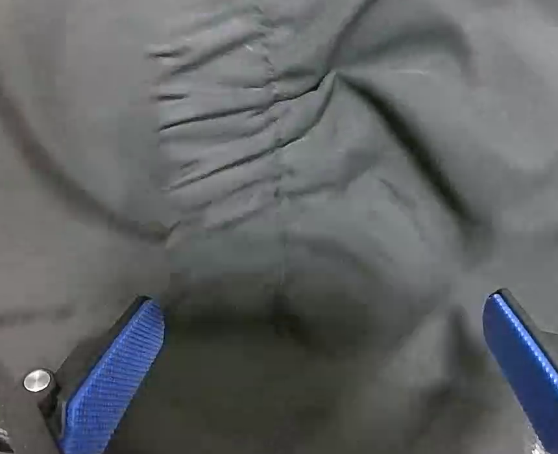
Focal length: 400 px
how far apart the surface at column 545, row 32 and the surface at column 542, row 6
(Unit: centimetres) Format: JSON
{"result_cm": 1.6}
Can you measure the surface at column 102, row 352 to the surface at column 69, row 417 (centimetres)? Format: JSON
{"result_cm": 2.1}
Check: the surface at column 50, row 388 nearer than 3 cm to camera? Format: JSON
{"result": false}
